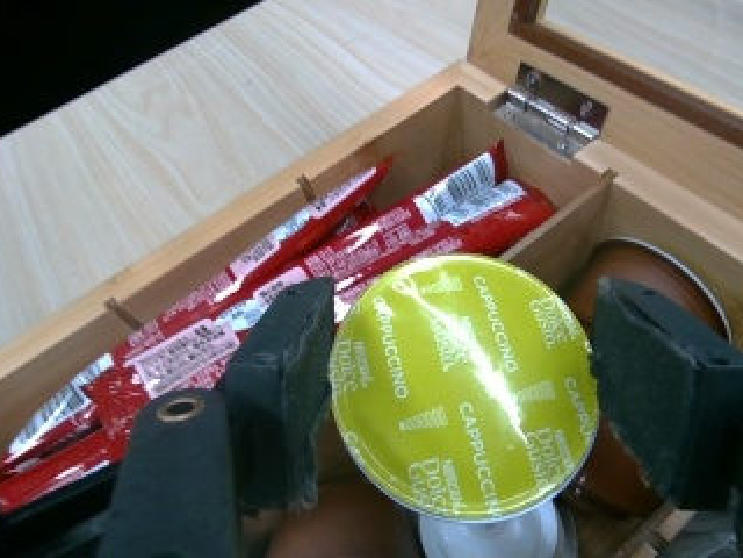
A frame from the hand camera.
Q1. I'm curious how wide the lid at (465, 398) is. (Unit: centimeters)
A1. 4.5 centimeters

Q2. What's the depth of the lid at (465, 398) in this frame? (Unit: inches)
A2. 3.3 inches

